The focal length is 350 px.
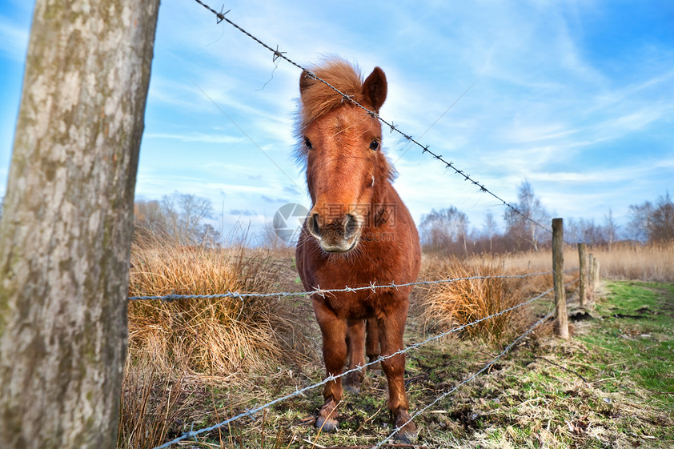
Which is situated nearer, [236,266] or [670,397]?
[670,397]

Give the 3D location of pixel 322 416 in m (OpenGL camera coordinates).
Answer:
(-0.11, -1.52, -2.78)

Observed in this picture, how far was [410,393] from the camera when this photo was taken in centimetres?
347

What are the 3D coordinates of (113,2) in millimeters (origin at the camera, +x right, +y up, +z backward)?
(-545, 540, -853)

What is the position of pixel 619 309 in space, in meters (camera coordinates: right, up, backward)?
(5.83, -1.75, -7.30)

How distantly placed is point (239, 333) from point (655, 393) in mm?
4015

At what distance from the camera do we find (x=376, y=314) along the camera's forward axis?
2.75 metres

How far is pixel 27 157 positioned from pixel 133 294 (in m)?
4.18

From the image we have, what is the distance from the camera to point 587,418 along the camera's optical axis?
2750 mm

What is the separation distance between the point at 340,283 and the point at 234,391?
1.72 meters

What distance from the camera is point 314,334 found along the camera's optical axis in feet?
16.4

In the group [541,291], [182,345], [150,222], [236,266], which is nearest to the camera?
[182,345]

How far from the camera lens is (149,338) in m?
3.70

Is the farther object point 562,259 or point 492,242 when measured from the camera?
point 492,242

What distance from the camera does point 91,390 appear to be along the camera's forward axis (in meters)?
0.81

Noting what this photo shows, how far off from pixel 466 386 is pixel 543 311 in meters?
4.91

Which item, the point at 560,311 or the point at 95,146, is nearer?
the point at 95,146

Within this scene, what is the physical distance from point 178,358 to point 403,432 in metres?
2.26

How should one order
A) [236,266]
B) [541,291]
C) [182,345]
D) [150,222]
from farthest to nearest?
[541,291] > [150,222] > [236,266] > [182,345]

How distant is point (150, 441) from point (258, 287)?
2.67 meters

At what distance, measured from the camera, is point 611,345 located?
4718 millimetres

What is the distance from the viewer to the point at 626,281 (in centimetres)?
1338

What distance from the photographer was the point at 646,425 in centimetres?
266
